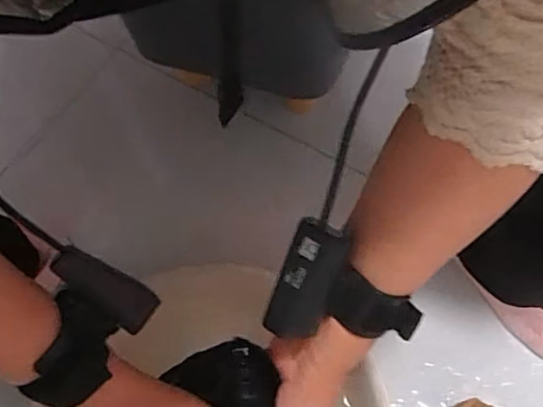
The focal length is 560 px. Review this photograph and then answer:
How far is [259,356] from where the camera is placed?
0.406 m

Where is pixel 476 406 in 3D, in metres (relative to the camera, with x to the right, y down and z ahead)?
(0.200, 0.197, 0.507)

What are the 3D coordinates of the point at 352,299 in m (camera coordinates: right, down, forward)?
(0.052, 0.062, 0.347)

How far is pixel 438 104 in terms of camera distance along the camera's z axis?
0.979 feet

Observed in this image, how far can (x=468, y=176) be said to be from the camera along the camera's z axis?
11.50 inches

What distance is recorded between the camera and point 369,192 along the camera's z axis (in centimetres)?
34.2

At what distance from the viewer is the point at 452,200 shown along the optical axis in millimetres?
300

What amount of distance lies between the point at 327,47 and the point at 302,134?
14.3cm

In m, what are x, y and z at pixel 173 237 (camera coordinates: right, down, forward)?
(-0.157, 0.060, 0.923)

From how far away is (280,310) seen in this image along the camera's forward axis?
13.03 inches

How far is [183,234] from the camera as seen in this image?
0.927m

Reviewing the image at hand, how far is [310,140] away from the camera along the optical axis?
752 millimetres

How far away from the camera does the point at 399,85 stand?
69.2cm
